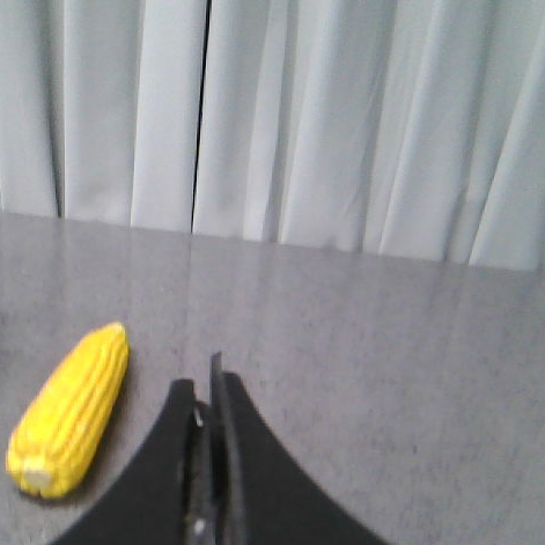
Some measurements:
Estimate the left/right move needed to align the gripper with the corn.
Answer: For the corn: 3.5in left.
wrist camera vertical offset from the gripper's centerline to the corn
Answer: Shift 5.8in down to line up.
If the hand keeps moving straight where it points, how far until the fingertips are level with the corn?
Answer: 7.2in more.
